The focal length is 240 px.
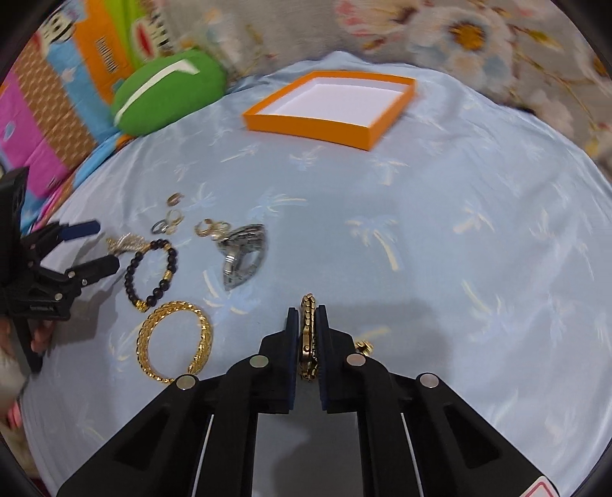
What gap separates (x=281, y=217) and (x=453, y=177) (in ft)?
0.577

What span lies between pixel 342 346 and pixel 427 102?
1.265ft

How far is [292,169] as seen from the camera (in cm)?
23.2

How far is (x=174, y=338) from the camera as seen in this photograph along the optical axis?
132mm

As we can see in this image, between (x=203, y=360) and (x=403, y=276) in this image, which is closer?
(x=203, y=360)

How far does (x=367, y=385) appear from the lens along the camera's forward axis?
0.212 ft

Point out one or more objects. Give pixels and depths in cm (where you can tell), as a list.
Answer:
- silver watch (245,254): 16.6 cm
- dark bead bracelet (150,268)
- gold link bracelet (308,332)
- green plush cushion (168,97): 43.5 cm
- gold cuff (176,338): 13.2 cm
- empty orange box (306,124): 25.8 cm

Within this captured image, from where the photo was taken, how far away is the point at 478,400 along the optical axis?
0.087 meters

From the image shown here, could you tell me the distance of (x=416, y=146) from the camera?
236 millimetres

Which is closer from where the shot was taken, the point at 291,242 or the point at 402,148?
the point at 291,242

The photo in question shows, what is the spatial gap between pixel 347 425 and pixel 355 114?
370mm

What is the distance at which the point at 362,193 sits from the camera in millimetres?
196

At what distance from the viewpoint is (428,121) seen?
0.274m

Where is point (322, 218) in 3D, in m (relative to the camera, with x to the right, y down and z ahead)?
(0.011, -0.030, 0.183)

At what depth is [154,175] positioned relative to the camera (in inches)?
11.28

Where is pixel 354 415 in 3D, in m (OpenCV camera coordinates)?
(0.023, 0.079, 0.097)

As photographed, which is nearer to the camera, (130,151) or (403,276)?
(403,276)

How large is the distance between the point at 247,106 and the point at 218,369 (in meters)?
0.456
